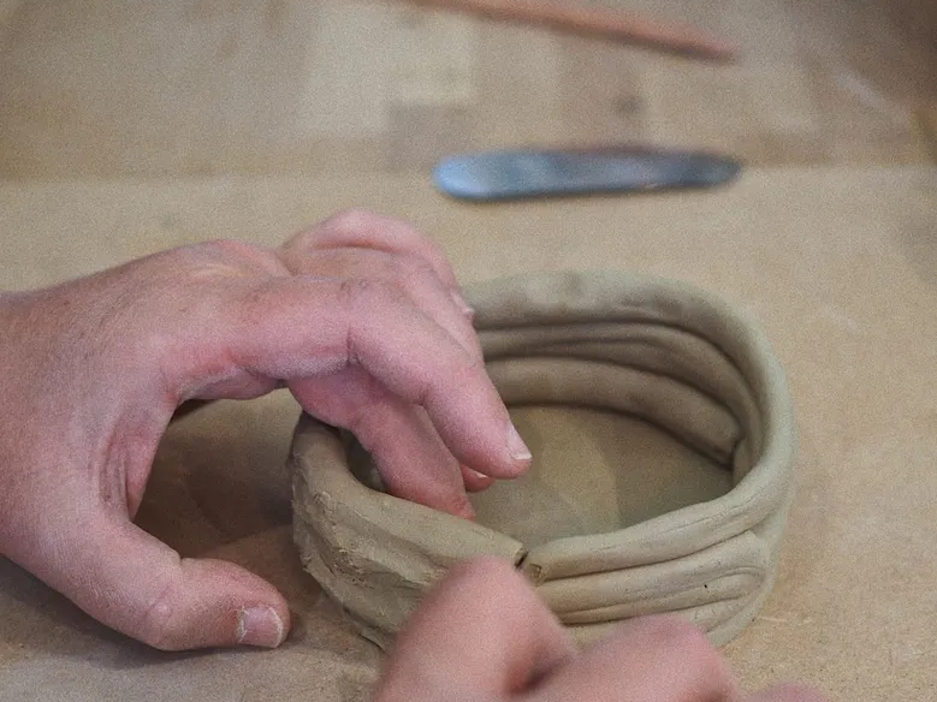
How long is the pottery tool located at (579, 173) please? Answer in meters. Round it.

0.10 m

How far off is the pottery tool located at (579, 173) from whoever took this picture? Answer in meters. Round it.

0.61 m

